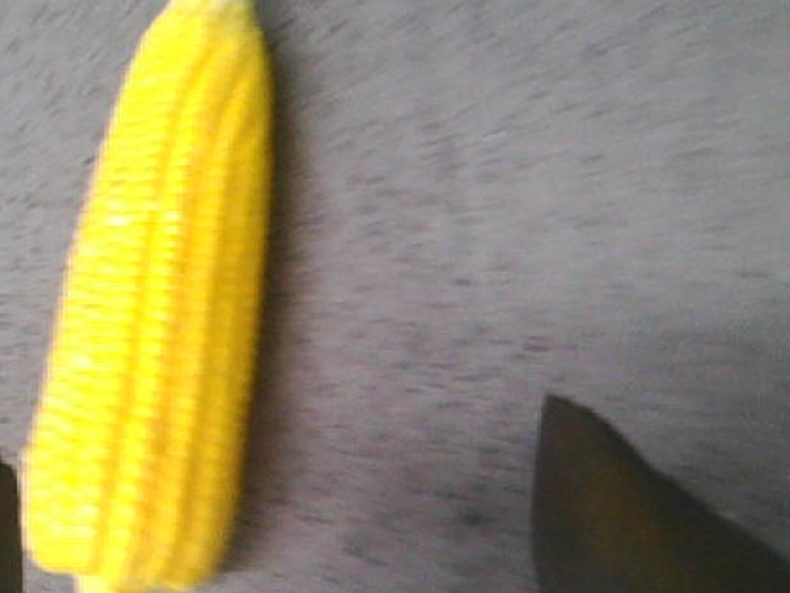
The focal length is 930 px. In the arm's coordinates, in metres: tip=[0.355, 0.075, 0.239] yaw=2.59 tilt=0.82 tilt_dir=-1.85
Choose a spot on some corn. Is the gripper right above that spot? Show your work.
Corn: pixel (137, 441)
Going straight down, the gripper lands at: (436, 583)
Offset right in the picture ≈ -0.058 m
Offset up in the picture ≈ 0.029 m
Picture right, in the arm's axes = (cos(yaw), sin(yaw)) = (cos(2.59), sin(2.59)) = (-0.852, 0.524)
Picture up, in the arm's axes = (-sin(yaw), cos(yaw)) = (-0.524, -0.852)
Move = offset right × picture right + offset up × picture up = -0.058 × (-0.852, 0.524) + 0.029 × (-0.524, -0.852) = (0.034, -0.055) m
New position = tip + move = (0.355, 0.075) + (0.034, -0.055) = (0.389, 0.020) m
Length of the move = √(0.034² + (-0.055)²) = 0.065 m
Lined up (within 0.02 m)? 0.065 ≥ 0.02, so no
